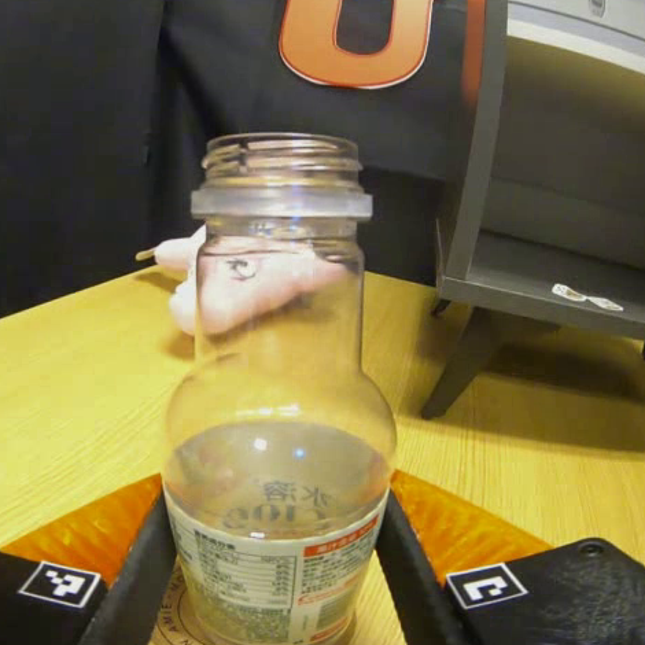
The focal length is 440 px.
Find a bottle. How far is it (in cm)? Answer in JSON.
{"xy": [276, 421], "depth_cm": 9.1}
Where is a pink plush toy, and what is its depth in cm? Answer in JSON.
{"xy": [258, 280], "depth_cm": 9.2}
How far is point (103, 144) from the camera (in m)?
0.709
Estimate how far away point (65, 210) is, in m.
0.694
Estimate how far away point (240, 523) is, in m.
0.084
